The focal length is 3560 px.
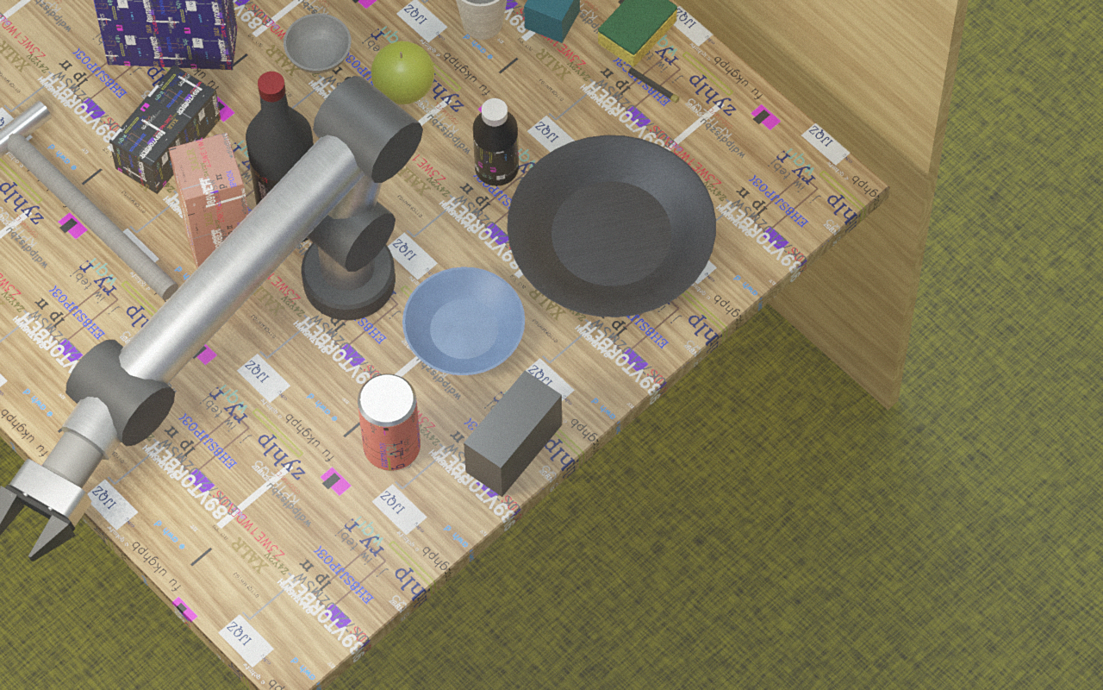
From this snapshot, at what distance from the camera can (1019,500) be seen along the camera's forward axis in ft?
15.642

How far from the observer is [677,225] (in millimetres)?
4199

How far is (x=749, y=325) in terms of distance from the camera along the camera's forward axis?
4893 mm

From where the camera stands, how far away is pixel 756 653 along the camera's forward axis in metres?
4.669

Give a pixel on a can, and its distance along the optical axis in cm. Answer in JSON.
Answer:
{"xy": [389, 422], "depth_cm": 395.4}

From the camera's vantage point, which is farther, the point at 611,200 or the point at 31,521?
the point at 31,521

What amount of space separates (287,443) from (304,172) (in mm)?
342

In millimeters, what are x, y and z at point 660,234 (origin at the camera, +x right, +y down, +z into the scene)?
(129, -131, 4197)

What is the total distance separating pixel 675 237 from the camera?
4.193 meters

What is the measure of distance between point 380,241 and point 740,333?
3.138ft

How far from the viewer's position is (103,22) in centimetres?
423.1

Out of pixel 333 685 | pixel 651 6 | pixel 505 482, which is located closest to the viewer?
pixel 505 482

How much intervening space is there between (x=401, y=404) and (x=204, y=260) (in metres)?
0.331

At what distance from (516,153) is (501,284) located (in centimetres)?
16.4

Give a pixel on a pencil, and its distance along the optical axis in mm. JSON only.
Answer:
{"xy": [651, 84], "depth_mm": 4288}

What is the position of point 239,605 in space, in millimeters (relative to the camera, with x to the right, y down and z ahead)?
(-349, 292, 3985)

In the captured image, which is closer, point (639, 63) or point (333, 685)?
point (639, 63)

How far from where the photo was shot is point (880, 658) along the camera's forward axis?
4664mm

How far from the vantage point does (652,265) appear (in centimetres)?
417.7
